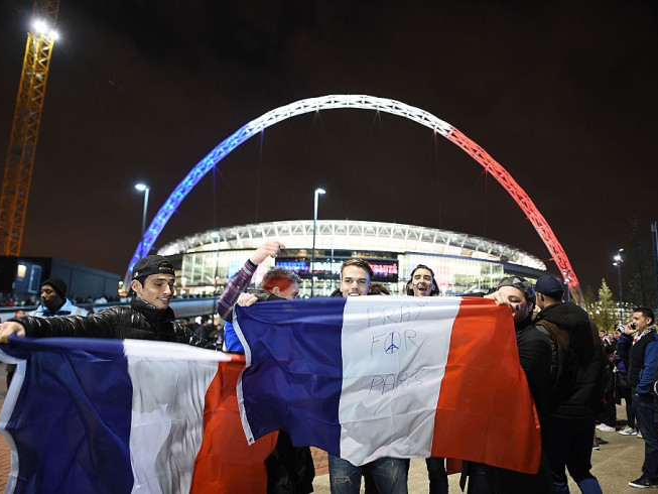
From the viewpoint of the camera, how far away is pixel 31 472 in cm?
293

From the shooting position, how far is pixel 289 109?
64.0 m

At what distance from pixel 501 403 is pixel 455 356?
0.42m

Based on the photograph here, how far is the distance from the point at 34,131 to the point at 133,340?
73.7 metres

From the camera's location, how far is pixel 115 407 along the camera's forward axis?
3180 mm

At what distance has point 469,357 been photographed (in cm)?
342

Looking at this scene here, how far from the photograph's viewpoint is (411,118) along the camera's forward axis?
2479 inches

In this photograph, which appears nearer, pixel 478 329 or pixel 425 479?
pixel 478 329

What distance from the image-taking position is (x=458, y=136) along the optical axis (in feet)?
213

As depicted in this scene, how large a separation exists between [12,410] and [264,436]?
1.61 metres

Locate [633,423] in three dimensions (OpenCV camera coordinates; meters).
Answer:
(5.83, 3.39, 9.37)

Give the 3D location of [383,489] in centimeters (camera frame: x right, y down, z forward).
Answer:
(38, 169, 341)

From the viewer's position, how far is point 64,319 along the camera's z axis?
11.0 ft

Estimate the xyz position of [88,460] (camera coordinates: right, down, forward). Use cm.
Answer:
(-150, 133, 302)

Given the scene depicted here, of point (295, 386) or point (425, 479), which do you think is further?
point (425, 479)

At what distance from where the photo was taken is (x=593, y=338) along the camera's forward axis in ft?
12.9

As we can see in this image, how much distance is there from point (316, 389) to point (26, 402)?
1850 mm

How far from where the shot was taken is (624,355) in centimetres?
994

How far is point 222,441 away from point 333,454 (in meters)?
0.78

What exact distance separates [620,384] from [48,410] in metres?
9.82
